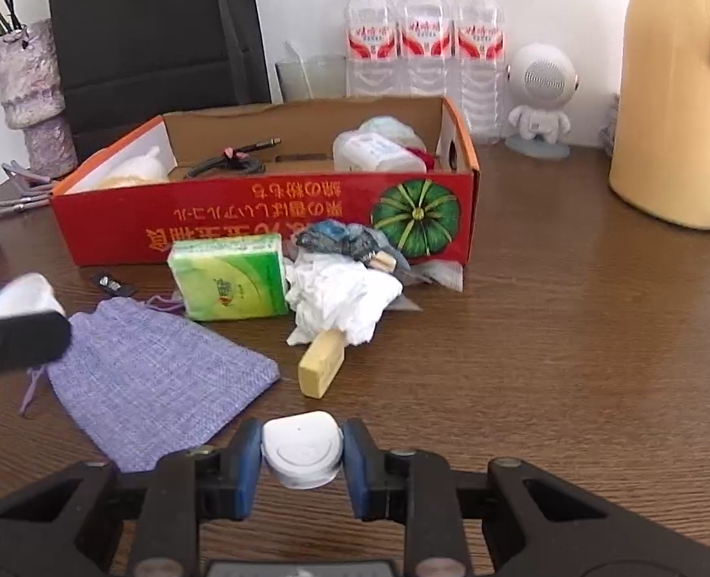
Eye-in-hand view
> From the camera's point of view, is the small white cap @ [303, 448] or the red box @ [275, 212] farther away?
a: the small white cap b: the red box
b: the red box
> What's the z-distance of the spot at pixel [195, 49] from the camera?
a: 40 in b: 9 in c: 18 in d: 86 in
c: 18 in
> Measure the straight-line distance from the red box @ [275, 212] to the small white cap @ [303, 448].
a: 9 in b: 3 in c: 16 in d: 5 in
a: 9 in
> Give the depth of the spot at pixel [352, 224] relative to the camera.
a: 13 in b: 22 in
a: 13 in
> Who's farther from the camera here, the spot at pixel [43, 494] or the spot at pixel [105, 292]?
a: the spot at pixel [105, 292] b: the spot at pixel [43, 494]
a: the spot at pixel [105, 292]
